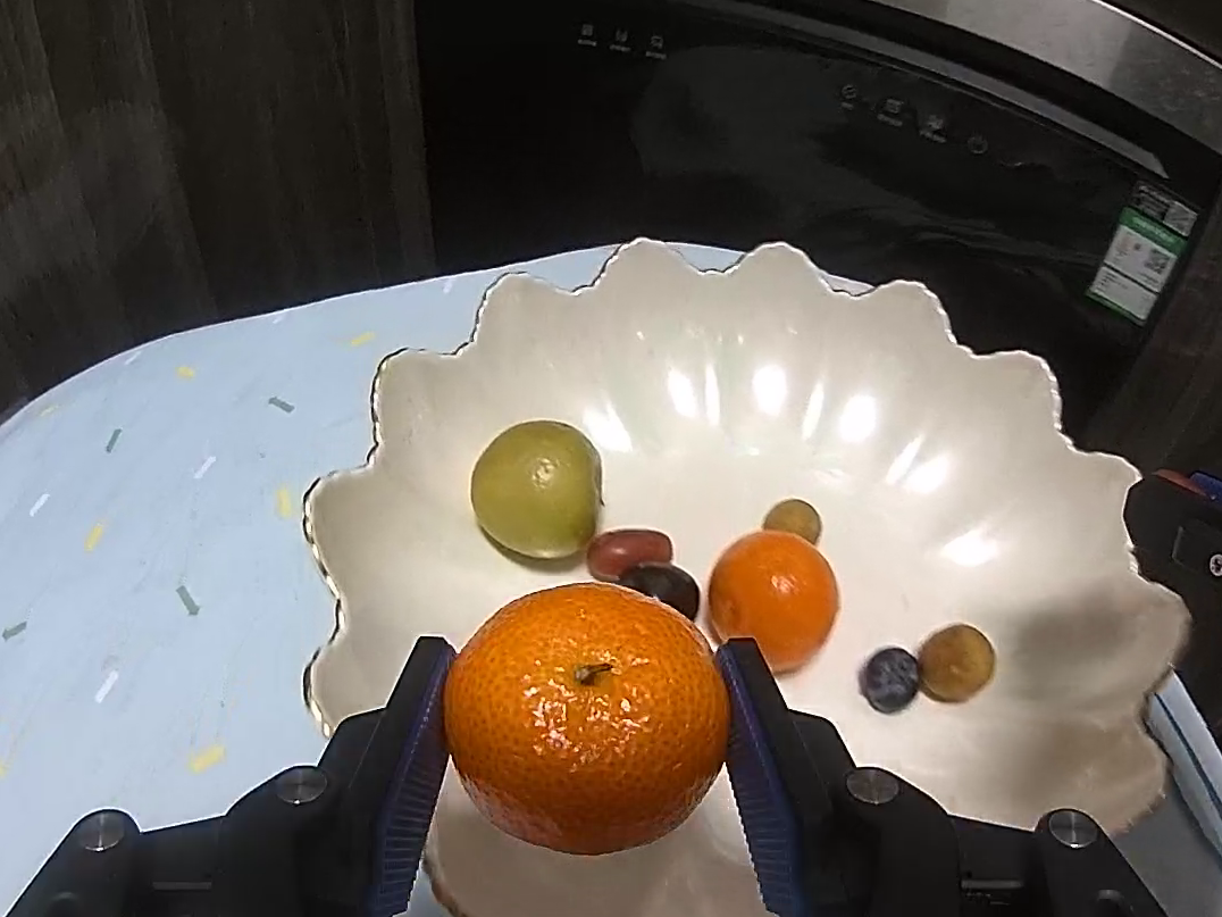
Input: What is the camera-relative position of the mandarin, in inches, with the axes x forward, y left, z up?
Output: [3.6, -0.1, -1.3]
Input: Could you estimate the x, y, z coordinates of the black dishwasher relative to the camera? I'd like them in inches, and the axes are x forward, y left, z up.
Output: [15.1, -6.1, 8.5]
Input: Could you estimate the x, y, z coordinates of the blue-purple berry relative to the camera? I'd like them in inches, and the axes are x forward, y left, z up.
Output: [8.2, -4.1, -2.6]
